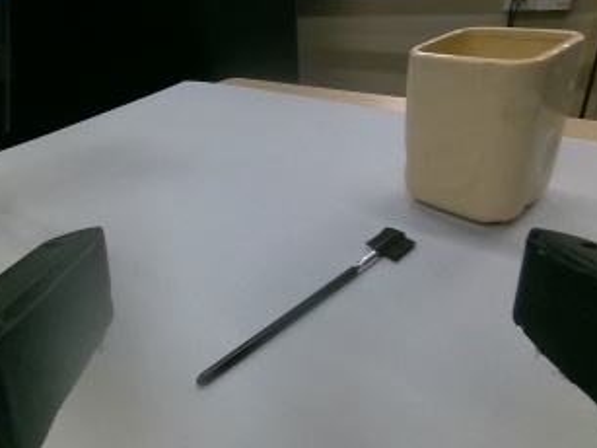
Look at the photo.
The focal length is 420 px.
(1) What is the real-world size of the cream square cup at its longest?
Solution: about 14 cm
